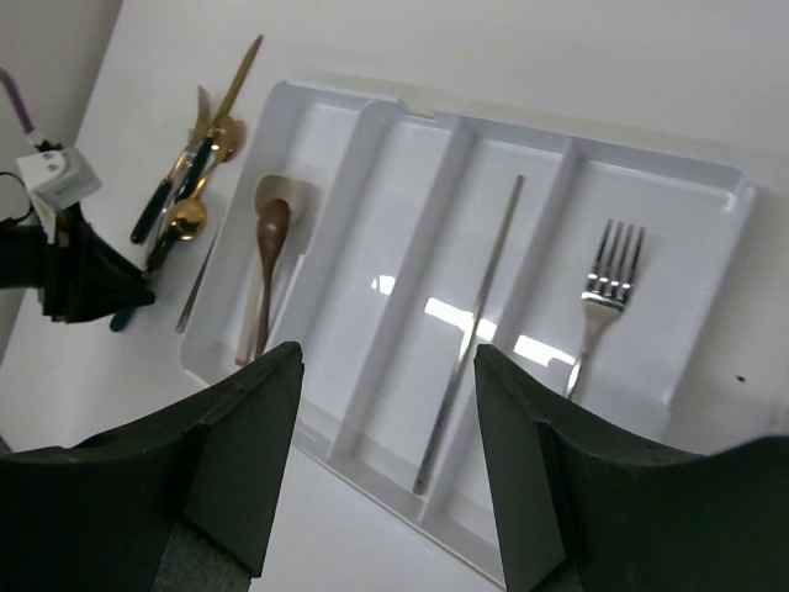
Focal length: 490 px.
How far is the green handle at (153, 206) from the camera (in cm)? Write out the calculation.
Real size ~ 8.2 cm
Edge pixels: (134, 243), (168, 180)
Size in pixels = sqrt((168 - 134)**2 + (243 - 180)**2) = 72 px
Depth = focal length * real size / size in pixels = 490 * 8.2 / 72 = 55.8 cm
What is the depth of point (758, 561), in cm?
3.5
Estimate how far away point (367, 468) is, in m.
0.357
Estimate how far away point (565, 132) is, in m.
0.300
